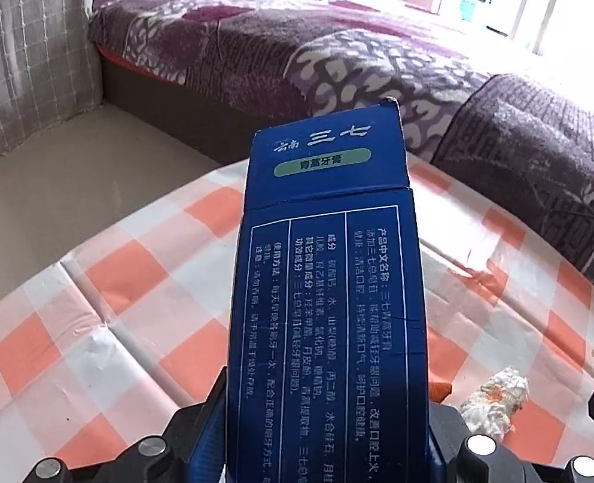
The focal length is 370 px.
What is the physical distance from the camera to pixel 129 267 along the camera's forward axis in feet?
0.95

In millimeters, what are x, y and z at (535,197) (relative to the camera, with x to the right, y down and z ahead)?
(311, -67, 412)

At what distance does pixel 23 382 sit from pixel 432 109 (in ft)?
1.83

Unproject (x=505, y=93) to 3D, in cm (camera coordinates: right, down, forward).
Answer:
(33.8, -25.7, 50.8)

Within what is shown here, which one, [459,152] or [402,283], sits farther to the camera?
[459,152]

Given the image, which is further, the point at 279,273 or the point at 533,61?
the point at 533,61

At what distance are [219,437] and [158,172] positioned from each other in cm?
84.9

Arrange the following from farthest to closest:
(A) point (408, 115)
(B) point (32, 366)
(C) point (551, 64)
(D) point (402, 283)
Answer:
(C) point (551, 64), (A) point (408, 115), (B) point (32, 366), (D) point (402, 283)

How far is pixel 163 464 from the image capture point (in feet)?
0.22

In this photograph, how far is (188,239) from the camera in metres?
0.32

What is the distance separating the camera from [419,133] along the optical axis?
1.606 feet

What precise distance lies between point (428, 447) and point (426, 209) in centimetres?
33.8

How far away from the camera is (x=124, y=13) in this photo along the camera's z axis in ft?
2.74

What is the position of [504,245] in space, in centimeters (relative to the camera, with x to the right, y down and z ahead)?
(23.0, -0.1, 36.5)

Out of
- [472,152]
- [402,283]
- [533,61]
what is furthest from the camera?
[533,61]

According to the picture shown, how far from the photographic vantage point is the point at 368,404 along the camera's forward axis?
0.09 metres

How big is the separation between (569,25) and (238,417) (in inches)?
106.34

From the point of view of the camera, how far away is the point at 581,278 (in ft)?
1.17

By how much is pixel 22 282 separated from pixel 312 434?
0.73 metres

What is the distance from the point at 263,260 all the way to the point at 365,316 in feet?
0.12

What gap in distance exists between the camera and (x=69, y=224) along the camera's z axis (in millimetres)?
701

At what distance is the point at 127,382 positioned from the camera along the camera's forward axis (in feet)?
0.73

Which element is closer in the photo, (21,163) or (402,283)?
(402,283)
